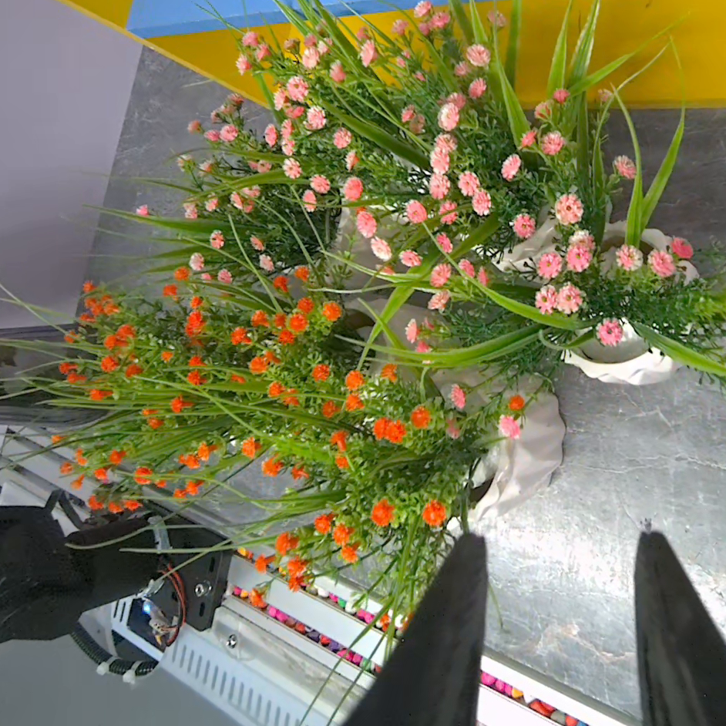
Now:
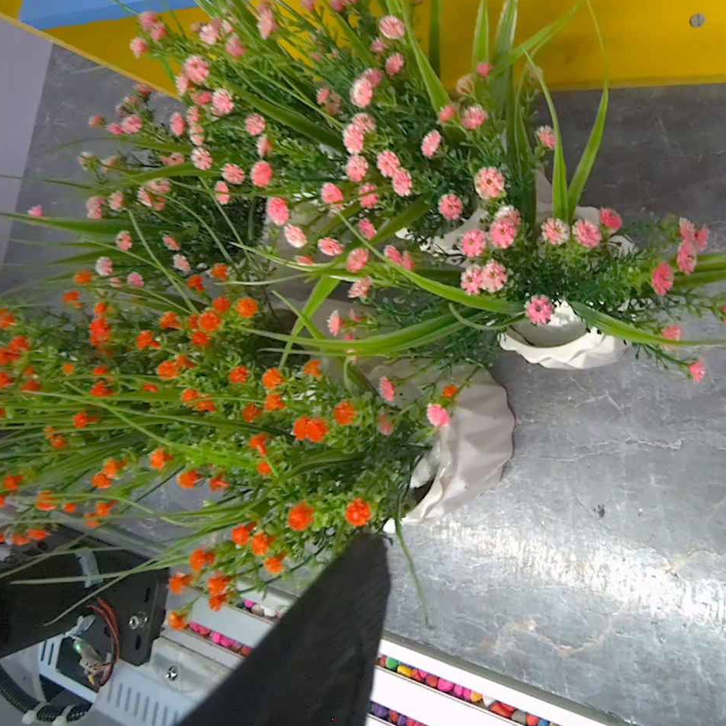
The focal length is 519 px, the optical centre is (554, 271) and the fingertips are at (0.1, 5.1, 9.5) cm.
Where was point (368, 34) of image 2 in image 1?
[451, 57]
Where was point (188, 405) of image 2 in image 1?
[274, 398]
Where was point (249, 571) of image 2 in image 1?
[322, 556]
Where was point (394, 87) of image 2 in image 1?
[475, 109]
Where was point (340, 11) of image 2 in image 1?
[427, 35]
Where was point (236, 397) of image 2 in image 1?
[314, 392]
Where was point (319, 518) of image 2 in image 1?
[398, 515]
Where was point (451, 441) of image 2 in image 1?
[509, 447]
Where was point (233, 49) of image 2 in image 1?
[336, 75]
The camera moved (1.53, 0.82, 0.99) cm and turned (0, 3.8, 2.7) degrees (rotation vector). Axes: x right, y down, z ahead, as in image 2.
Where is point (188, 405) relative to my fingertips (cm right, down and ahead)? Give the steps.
Match in image 1: (274, 398)
Lens distortion: small
Corrected for the turn = (274, 398) rotated by (0, -3.8, -2.7) degrees = (235, 417)
Disparity in x = 235 - 188 = 47 px
Pixels from centre = 235 - 554 = -319 px
Depth = (focal length * move right - pixels from centre * move ahead) / disparity = (519 * 1.53 - (-319) * 0.99) / 47 = (794.07 - (-315.81)) / 47 = 1109.88 / 47 = 23.6 cm
Right of the camera ≈ -16.7 cm
Down from the camera ≈ 5.7 cm
From the fingertips = (right, down, depth) - fingertips = (-16.7, 5.7, 23.6) - (0.1, 5.1, 9.5) = (-16.8, 0.6, 14.1) cm
Between the fingers? no
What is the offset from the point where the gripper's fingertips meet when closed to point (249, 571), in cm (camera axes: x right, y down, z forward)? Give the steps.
Match in image 1: (322, 556)
Lens distortion: small
Corrected for the turn = (322, 556) rotated by (0, -3.8, -2.7) degrees = (294, 577)
Disparity in x = 294 - 249 = 45 px
Pixels from centre = 294 - 554 = -260 px
Depth = (focal length * move right - pixels from centre * move ahead) / disparity = (519 * 1.53 - (-260) * 0.99) / 45 = (794.07 - (-257.4)) / 45 = 1051.47 / 45 = 23.4 cm
Right of the camera ≈ -13.9 cm
Down from the camera ≈ 12.7 cm
From the fingertips = (right, down, depth) - fingertips = (-13.9, 12.7, 23.4) - (0.1, 5.1, 9.5) = (-14.0, 7.6, 13.9) cm
Between the fingers? no
